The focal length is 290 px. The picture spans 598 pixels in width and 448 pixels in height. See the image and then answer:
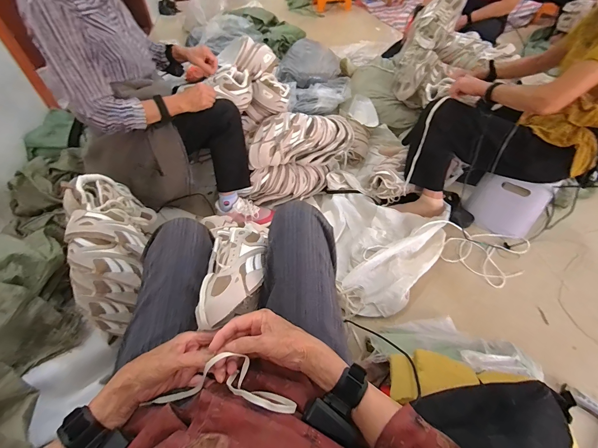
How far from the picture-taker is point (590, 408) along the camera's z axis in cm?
69.5

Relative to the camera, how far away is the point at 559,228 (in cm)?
104.8

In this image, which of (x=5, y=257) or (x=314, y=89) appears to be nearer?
(x=5, y=257)

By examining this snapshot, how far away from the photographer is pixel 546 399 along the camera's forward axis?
17.77 inches

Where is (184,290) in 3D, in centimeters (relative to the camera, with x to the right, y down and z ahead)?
(-19.6, 11.4, 49.7)

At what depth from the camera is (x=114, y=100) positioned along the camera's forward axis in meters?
0.74

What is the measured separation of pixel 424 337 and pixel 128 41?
43.81 inches

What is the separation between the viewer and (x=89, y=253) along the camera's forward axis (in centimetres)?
59.3

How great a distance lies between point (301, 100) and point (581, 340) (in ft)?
4.46

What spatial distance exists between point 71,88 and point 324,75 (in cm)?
126.9

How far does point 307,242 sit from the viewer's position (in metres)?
0.51

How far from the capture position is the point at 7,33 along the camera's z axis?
3.421 feet

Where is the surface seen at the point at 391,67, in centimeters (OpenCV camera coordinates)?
(47.8, -81.2, 150.0)

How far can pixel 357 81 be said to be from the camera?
1.50 metres

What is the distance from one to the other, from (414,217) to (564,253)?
518mm

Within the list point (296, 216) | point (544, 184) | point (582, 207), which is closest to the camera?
point (296, 216)

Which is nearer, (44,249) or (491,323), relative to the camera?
(44,249)

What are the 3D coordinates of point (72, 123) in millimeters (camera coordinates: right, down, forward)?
(-847, -375, 1086)

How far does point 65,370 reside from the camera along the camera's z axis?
61.0cm

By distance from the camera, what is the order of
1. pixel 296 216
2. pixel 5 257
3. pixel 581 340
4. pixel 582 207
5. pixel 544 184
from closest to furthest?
pixel 296 216 → pixel 5 257 → pixel 581 340 → pixel 544 184 → pixel 582 207

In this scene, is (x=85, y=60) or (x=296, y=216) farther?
(x=85, y=60)

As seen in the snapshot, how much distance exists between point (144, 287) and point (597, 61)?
1016 millimetres

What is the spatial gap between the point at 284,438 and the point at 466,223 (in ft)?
3.38
